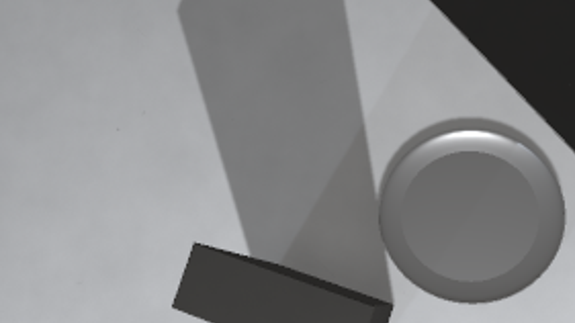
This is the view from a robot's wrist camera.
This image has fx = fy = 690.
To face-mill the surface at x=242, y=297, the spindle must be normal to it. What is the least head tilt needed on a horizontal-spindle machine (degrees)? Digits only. 90
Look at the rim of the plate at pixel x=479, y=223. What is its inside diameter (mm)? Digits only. 141
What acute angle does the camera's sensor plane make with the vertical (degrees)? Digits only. 74
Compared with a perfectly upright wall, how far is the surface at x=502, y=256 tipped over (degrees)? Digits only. 90
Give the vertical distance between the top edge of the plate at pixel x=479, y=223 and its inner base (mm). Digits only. 8
